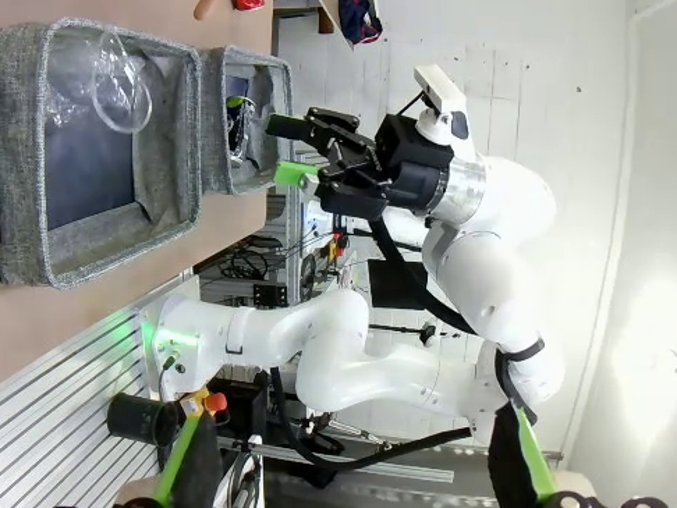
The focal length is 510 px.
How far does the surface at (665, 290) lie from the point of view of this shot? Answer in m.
Somewhere near 2.500 m.
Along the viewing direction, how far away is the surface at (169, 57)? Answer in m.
The surface at (169, 57) sits about 0.550 m away.
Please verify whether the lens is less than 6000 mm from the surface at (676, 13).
Yes.
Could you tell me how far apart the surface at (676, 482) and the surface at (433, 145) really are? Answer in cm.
Roughly 253.8 cm.
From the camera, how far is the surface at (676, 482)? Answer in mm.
The camera is 1980 mm from the surface at (676, 482).
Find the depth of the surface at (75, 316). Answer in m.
Roughly 0.498 m from the viewpoint.
